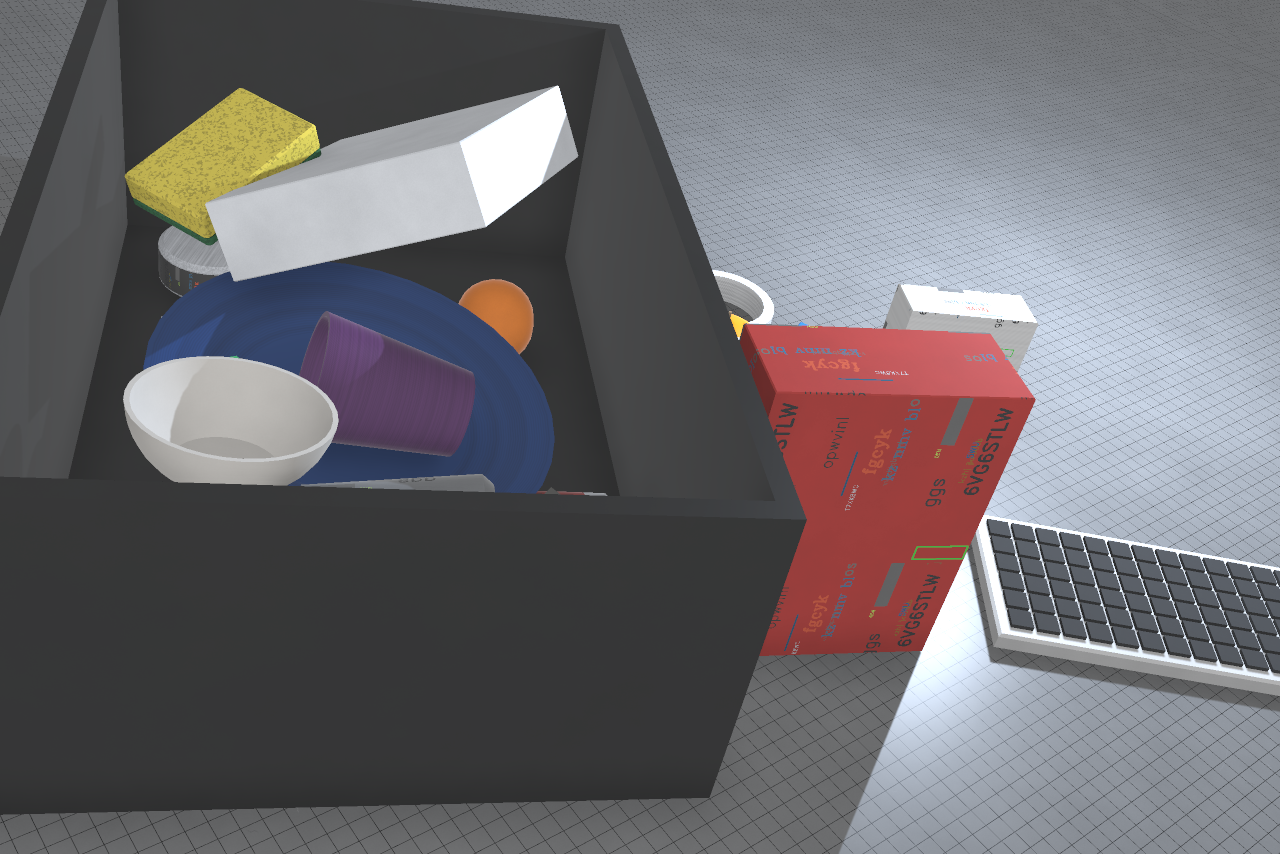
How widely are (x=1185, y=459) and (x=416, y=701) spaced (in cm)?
76.0

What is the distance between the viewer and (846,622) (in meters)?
0.895

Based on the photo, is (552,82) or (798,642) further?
(552,82)

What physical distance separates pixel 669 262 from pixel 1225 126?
124.9 cm

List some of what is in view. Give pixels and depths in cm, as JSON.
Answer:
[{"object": "cup", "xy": [388, 389], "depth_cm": 83.2}]

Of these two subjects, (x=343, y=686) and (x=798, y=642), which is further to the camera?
(x=798, y=642)

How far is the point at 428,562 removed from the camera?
2.120ft

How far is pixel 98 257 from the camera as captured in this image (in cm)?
99.6

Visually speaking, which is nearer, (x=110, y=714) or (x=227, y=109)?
(x=110, y=714)

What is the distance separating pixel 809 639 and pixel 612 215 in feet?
1.206

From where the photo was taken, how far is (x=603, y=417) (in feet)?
3.480

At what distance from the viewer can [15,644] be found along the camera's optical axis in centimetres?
63.6

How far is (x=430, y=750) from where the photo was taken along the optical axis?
0.733 m

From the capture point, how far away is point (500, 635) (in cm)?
68.6

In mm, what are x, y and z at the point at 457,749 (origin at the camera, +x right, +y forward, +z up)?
(-98, 736, -173)

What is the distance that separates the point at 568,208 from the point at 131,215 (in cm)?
36.8

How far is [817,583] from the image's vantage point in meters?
0.865

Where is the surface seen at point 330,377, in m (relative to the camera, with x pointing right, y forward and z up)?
(-0.183, 0.814, 0.029)
